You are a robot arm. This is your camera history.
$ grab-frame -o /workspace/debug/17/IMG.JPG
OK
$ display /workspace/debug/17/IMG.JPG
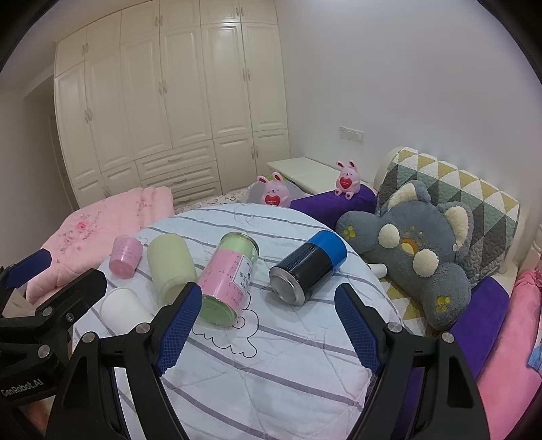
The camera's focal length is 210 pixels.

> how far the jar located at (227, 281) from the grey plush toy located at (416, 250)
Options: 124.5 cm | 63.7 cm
63.7 cm
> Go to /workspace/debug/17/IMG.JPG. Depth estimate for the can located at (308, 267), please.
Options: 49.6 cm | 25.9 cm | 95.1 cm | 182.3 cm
25.9 cm
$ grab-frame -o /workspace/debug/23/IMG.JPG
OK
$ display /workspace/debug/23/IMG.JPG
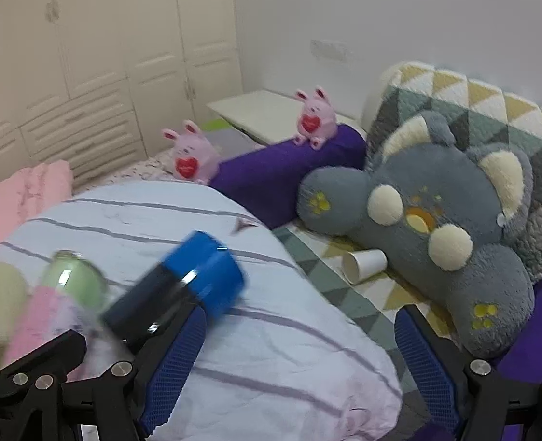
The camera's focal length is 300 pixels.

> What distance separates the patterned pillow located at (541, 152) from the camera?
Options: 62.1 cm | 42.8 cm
42.8 cm
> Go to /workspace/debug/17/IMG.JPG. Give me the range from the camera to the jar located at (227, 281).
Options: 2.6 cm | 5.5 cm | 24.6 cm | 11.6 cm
24.6 cm
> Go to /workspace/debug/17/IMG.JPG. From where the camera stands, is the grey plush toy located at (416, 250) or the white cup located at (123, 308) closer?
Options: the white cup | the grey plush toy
the white cup
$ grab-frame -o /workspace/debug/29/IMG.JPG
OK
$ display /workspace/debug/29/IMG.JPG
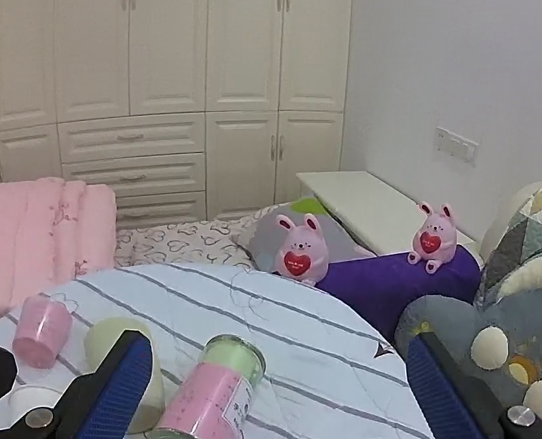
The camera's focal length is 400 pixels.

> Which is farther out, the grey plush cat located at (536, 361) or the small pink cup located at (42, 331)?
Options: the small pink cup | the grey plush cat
the grey plush cat
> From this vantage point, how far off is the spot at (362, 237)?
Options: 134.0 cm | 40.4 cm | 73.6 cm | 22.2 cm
134.0 cm
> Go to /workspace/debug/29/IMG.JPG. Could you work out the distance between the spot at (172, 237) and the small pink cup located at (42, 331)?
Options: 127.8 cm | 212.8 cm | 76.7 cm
127.8 cm
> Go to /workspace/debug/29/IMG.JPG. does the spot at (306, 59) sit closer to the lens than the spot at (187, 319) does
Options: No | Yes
No
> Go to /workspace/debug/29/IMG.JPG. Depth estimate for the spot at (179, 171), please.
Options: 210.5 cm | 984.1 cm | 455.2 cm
210.5 cm
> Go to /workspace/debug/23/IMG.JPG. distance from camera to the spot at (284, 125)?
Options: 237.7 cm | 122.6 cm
122.6 cm
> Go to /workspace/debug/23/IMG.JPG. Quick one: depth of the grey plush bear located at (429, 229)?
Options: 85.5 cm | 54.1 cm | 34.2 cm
54.1 cm
